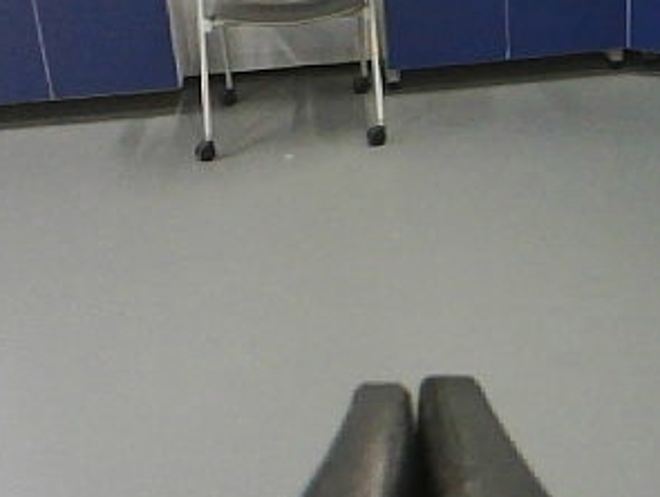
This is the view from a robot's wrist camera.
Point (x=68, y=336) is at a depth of 2.22 m.
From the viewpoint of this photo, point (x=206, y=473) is 1.78 m away.
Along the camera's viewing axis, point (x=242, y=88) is 3.68 m out.
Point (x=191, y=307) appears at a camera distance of 2.28 m.
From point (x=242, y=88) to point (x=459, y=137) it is 0.92 m.
